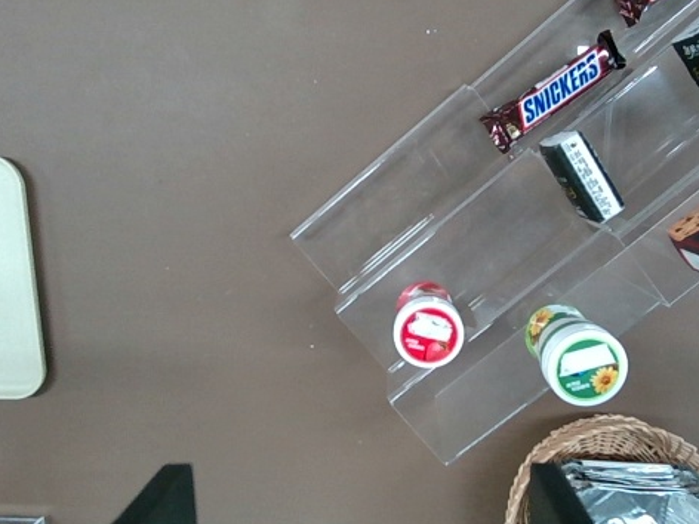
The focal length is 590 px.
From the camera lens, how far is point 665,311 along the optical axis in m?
0.580

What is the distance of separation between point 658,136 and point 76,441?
2.209 feet

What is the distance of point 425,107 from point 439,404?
29.3 cm

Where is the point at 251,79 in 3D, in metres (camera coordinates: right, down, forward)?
(-0.092, -0.173, 0.567)

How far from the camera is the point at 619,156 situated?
55.3cm

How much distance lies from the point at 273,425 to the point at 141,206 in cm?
26.1

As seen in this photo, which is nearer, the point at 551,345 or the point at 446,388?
the point at 551,345

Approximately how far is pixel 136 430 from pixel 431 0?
527 mm

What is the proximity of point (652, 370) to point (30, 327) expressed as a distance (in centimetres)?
63.9

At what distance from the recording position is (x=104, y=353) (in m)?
0.633

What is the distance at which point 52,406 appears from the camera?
650 mm

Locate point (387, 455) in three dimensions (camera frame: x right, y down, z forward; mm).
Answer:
(41, 208, 629)

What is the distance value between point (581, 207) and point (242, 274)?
13.11 inches

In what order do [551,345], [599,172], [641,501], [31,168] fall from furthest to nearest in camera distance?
1. [31,168]
2. [641,501]
3. [599,172]
4. [551,345]

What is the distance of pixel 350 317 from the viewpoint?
58.3 centimetres

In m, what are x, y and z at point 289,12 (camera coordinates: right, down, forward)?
(-0.054, -0.231, 0.554)

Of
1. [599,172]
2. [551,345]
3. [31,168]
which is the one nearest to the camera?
[551,345]

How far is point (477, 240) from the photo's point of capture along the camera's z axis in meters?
0.581

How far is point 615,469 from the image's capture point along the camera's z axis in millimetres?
555

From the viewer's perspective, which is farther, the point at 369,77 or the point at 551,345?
the point at 369,77

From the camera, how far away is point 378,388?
2.028 ft

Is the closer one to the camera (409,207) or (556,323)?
(556,323)

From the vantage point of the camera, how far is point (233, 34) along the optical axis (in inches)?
22.11
